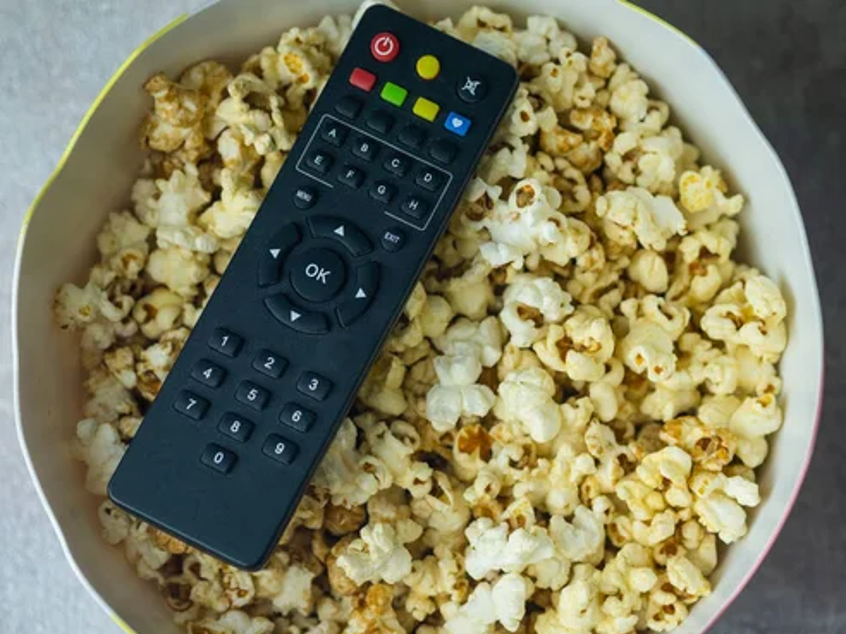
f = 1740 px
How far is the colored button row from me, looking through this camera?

Roughly 42.3 cm from the viewpoint.

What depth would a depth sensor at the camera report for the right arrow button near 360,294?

41.5 cm, roughly.

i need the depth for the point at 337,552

About 42.3 cm.

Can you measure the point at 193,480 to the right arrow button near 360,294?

It's about 5.9 cm.

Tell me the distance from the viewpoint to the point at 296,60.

Looks like 43.2 cm.

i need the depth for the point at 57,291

42.7 cm or so.

